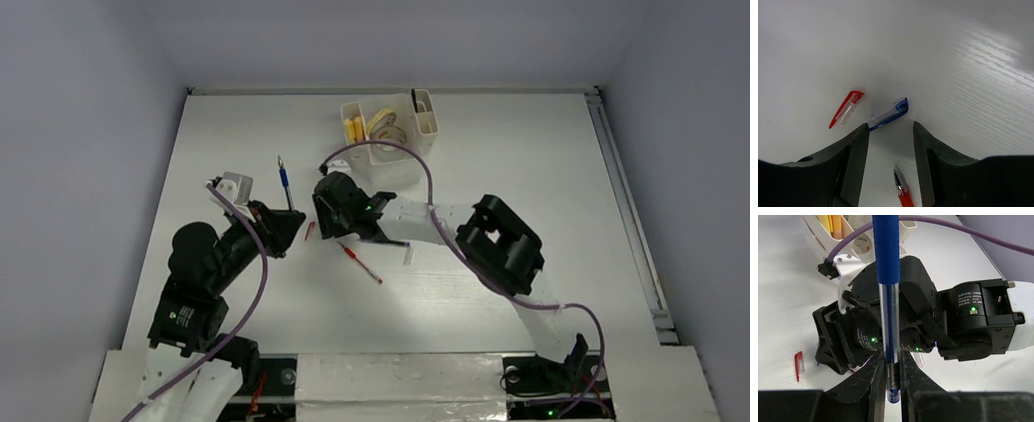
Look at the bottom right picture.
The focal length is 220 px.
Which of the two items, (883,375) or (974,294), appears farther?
(974,294)

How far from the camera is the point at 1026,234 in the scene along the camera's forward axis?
2.459 feet

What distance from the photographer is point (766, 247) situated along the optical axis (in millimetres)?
450

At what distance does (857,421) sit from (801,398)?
0.096 ft

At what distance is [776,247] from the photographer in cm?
45.9

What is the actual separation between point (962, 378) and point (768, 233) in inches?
20.47

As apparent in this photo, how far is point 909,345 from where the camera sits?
24.2 centimetres

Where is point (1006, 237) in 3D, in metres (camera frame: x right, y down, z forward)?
(0.414, -0.303, 0.807)

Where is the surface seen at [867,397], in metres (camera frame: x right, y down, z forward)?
(-0.010, 0.028, 0.077)

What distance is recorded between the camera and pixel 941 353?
222mm

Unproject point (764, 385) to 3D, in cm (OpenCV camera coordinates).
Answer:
(-19.5, 10.0, 31.8)

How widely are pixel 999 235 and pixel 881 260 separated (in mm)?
889

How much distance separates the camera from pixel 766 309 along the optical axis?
15.05 inches

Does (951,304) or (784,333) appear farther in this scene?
(784,333)

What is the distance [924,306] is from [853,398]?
146 mm

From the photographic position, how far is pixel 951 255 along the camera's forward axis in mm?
716

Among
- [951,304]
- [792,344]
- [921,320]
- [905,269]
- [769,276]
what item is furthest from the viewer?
[769,276]

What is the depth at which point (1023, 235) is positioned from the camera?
29.85 inches

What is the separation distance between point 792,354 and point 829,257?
0.612ft

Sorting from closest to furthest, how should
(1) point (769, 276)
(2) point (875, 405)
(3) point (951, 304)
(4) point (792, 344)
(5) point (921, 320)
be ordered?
(2) point (875, 405) → (5) point (921, 320) → (3) point (951, 304) → (4) point (792, 344) → (1) point (769, 276)

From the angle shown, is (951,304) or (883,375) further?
(951,304)

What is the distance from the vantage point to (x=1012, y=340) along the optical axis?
0.216m

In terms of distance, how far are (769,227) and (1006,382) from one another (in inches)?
25.80
